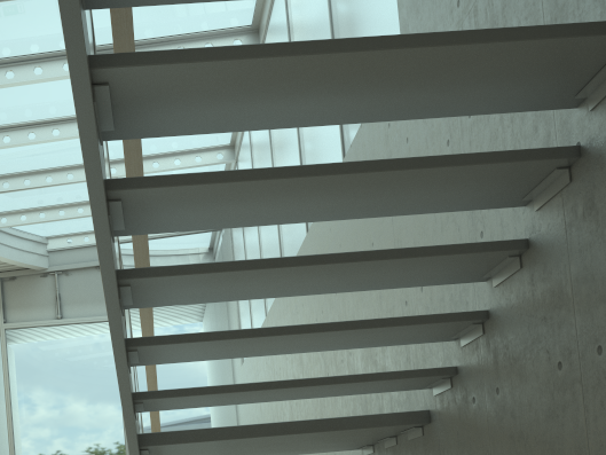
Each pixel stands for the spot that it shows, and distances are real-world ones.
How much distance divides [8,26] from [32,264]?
7.21m

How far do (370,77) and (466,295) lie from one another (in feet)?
5.69

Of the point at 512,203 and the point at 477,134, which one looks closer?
the point at 512,203

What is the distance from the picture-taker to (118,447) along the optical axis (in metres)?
16.2

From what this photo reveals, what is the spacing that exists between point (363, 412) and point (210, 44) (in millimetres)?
5733

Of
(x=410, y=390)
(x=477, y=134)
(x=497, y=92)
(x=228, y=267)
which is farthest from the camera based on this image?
(x=410, y=390)

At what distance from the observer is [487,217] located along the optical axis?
13.8ft

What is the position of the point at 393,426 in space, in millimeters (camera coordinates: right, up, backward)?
(479, -1021, -5048)

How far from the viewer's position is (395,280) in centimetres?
402

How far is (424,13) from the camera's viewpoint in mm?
5045

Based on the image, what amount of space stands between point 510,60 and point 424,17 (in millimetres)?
2115

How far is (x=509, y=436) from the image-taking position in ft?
13.0

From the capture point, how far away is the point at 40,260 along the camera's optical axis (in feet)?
54.9

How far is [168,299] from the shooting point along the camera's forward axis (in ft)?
12.8

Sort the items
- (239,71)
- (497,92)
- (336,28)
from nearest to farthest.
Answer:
(239,71), (497,92), (336,28)

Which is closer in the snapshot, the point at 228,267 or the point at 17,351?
the point at 228,267

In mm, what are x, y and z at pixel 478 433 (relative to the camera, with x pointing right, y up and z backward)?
(781, -902, -4318)

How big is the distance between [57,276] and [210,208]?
14125 millimetres

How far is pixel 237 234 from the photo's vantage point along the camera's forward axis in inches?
583

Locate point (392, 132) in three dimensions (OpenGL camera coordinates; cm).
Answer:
(47, 48, -568)

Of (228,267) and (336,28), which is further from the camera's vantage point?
(336,28)

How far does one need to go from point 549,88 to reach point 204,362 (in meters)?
14.0

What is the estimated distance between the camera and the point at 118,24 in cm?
374
